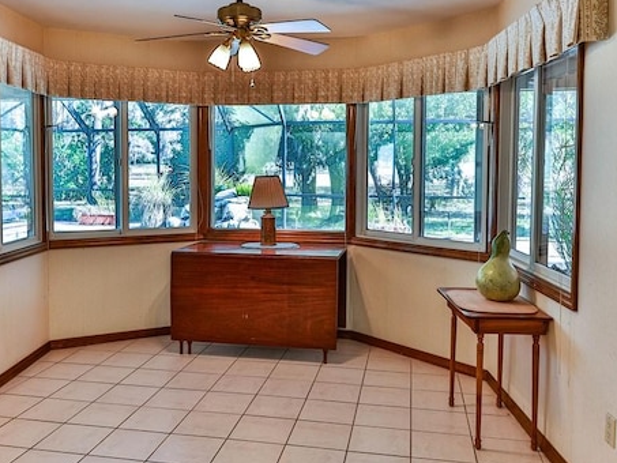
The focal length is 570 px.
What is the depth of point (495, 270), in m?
2.826
